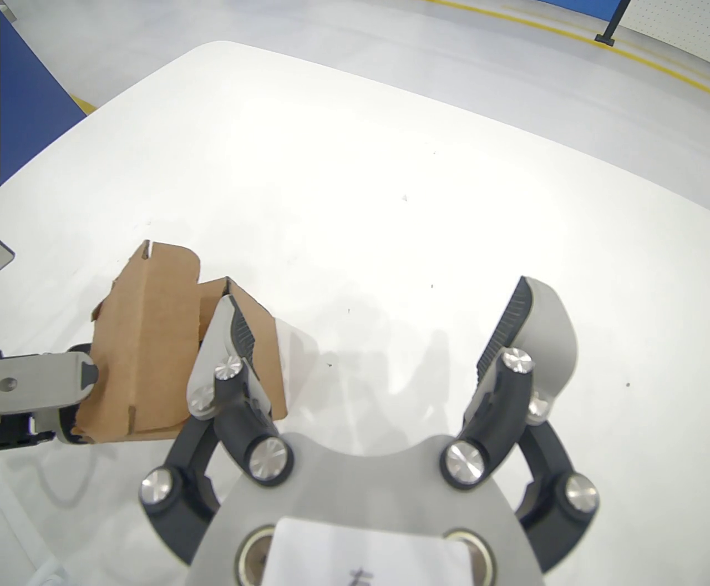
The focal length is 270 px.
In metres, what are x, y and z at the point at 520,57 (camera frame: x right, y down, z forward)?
(1.088, -1.567, 1.785)

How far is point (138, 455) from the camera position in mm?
182

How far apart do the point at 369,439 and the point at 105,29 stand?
172.33 inches

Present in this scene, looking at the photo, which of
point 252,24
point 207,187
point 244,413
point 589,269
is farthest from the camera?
point 252,24

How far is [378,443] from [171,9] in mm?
4187

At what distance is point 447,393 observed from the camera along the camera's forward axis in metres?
0.203

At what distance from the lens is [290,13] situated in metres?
2.209

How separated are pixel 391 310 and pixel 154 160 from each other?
362 millimetres

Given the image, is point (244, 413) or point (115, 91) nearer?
point (244, 413)

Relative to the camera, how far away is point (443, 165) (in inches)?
12.33

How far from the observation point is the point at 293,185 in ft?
0.989

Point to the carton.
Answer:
(143, 333)

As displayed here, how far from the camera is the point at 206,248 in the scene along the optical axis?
26.4cm

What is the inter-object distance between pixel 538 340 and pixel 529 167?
1.026 ft

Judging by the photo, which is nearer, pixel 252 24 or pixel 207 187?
pixel 207 187

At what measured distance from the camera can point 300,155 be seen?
0.324m

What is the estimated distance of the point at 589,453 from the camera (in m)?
0.183

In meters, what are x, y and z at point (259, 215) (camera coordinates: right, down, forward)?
(-0.111, -0.071, 0.282)
